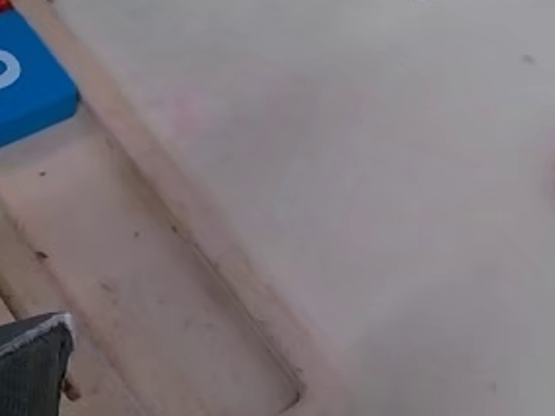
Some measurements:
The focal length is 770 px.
### dist the surface at (131,2) to the surface at (157,129)? Tell me briefly.
approx 0.046 m

### Looking at this photo, what's the depth of the surface at (307,118)? Tell me briefly.
The depth is 0.221 m.

### What's the distance to the surface at (77,305) from the camera position? Tell me briefly.
The depth is 0.171 m.

